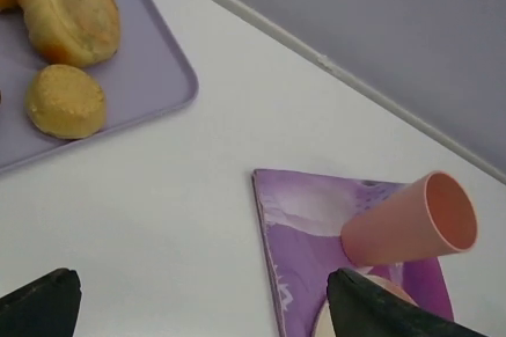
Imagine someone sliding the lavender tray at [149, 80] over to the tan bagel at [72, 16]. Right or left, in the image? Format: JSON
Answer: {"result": "left"}
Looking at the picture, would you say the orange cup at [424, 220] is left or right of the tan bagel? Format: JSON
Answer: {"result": "right"}
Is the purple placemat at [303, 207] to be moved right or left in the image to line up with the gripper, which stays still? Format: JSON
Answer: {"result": "left"}
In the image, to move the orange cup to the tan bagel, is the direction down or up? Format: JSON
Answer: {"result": "up"}
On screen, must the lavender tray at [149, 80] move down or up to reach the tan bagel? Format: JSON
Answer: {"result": "up"}
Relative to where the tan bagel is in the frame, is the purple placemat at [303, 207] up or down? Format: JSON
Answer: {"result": "down"}
